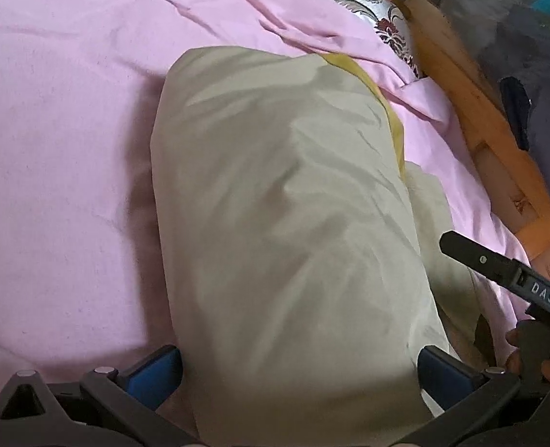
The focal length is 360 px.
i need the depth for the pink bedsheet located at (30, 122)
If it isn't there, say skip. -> 6.0 inches
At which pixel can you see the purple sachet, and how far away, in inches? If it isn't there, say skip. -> skip
